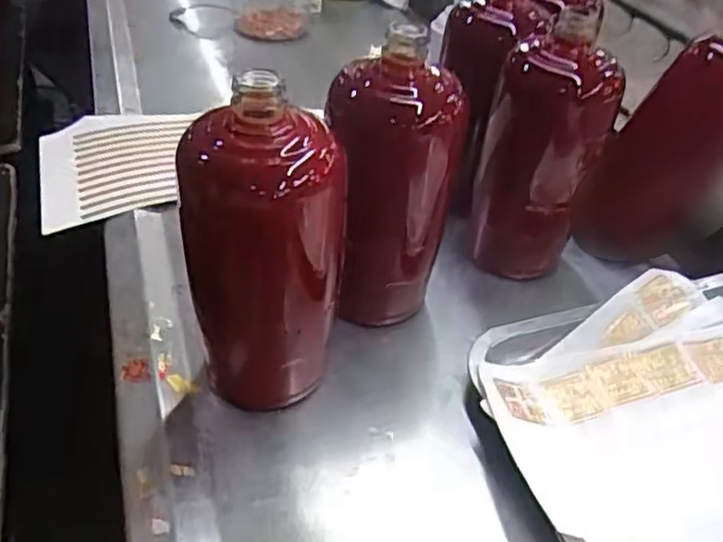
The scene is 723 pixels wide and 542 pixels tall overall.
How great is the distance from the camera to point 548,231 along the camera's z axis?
1.685ft

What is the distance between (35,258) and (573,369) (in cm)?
89.5

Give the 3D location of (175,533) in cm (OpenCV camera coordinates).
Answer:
(-9.3, 13.0, 34.2)

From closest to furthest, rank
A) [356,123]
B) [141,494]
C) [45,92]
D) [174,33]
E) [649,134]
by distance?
[141,494]
[356,123]
[649,134]
[174,33]
[45,92]

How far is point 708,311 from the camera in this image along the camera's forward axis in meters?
0.485

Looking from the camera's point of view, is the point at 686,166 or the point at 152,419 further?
the point at 686,166

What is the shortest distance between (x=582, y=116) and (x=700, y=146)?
0.138 metres

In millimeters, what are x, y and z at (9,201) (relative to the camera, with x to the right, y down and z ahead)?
(-442, -88, 863)

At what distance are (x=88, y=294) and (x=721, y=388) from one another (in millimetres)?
937

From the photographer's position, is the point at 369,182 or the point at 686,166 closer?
the point at 369,182

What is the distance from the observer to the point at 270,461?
1.249ft

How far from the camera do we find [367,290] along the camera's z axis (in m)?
0.447

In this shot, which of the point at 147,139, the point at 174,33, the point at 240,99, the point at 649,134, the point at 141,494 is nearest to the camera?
the point at 240,99

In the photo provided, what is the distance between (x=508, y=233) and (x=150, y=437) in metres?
0.289

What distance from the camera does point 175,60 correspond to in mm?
954

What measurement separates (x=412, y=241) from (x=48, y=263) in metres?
0.824

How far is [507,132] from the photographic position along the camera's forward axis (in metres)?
0.497

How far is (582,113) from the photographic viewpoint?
463 mm

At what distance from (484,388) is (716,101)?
300 mm

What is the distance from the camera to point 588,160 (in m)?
0.485

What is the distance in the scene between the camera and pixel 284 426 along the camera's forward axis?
1.316ft

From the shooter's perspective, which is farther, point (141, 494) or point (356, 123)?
point (356, 123)

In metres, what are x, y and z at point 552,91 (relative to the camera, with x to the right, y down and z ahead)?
(0.128, -0.121, 0.461)
